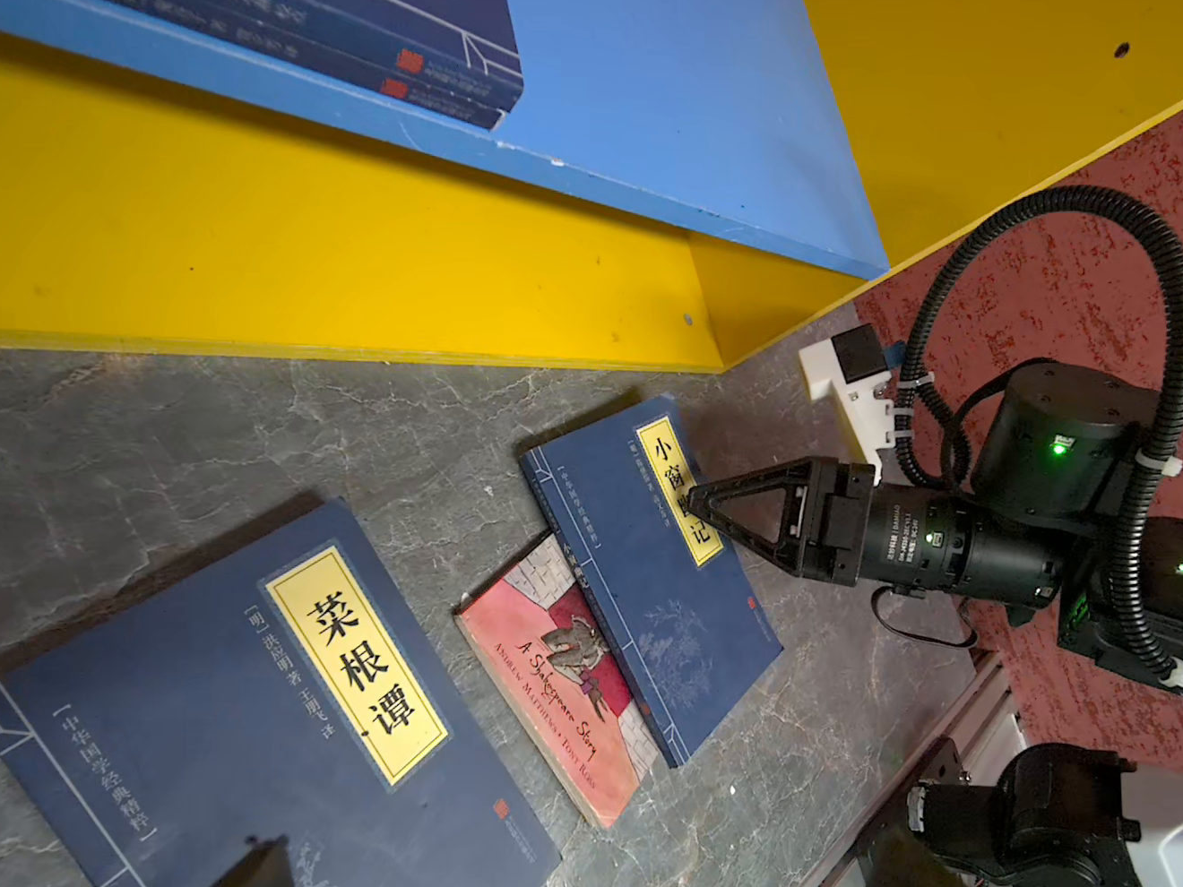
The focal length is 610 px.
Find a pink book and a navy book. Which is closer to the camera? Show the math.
Pink book: pixel (532, 634), depth ≈ 31.5 cm
Navy book: pixel (258, 710), depth ≈ 22.6 cm
Depths: 22.6 < 31.5
Closer to the camera: navy book
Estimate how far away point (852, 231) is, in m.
0.359
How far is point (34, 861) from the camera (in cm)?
18.7
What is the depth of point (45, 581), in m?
0.205
